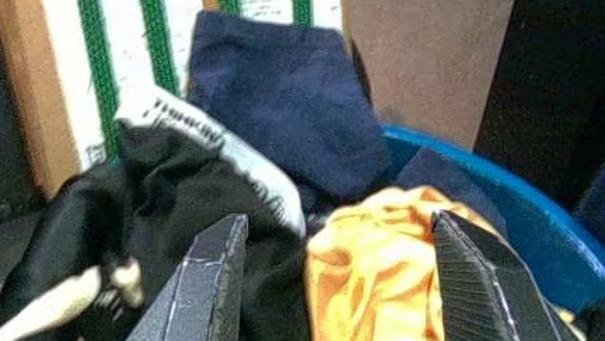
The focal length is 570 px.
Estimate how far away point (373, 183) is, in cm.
36.6
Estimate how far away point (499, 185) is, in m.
0.36
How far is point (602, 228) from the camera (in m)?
0.33
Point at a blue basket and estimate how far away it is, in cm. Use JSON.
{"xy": [576, 274], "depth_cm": 32.1}
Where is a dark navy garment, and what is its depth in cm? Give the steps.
Pixel: (280, 84)
Edges: (206, 11), (379, 175)
Size in pixels = √((379 - 206)² + (175 - 11)²) = 238 px
Real size ≈ 15.3 cm
Depth = focal length × real size / size in pixels = 570 × 15.3 / 238 = 36.6 cm
